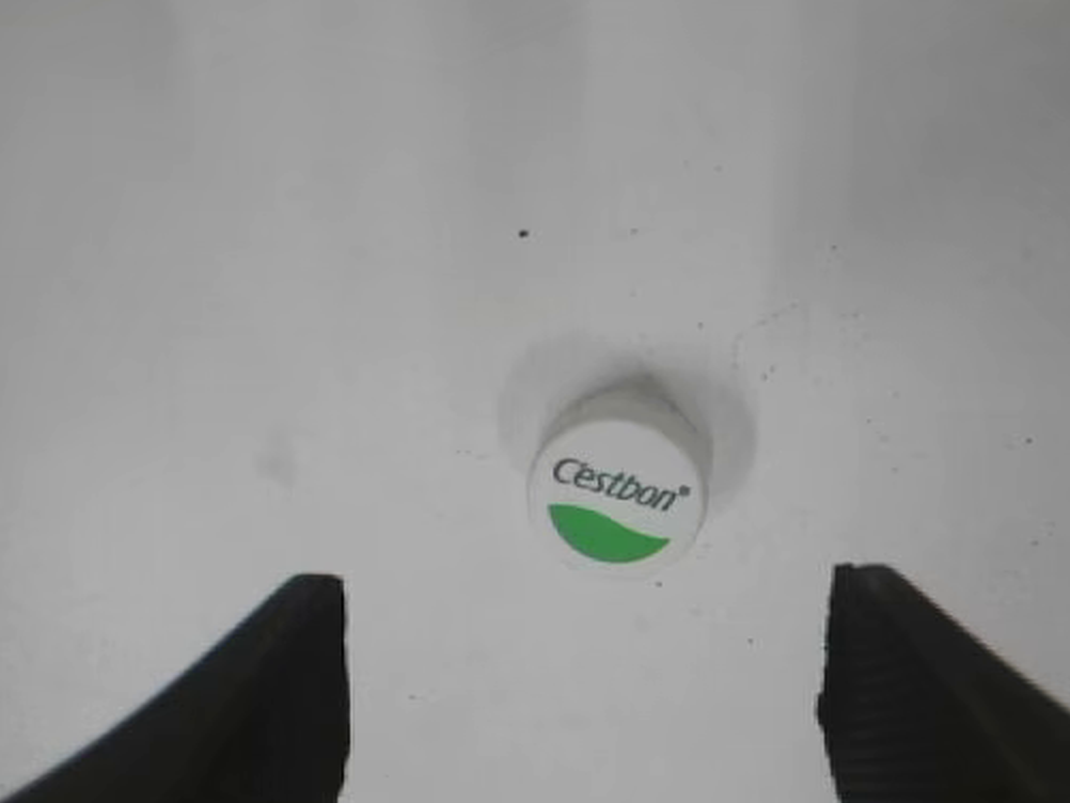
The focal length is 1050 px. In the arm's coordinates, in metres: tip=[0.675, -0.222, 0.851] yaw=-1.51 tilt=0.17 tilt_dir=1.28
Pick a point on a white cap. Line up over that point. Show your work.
White cap: pixel (620, 473)
Spot straight below the gripper: (641, 445)
Error right in the image ≈ -0.003 m
Error up in the image ≈ -0.006 m
Image right, in the arm's axes = (cos(yaw), sin(yaw)) = (cos(-1.51), sin(-1.51)) = (0.061, -0.998)
Image up, in the arm's axes = (-sin(yaw), cos(yaw)) = (0.998, 0.061)
Move = error right · image right + error up · image up = -0.003 · (0.061, -0.998) + (-0.006) · (0.998, 0.061) = (-0.006, 0.003) m
New position = tip + move = (0.675, -0.222) + (-0.006, 0.003) = (0.669, -0.219) m
Length of the move = √((-0.006)² + 0.003²) = 0.007 m
Lined up already (within 0.02 m)? 0.007 < 0.02, so yes
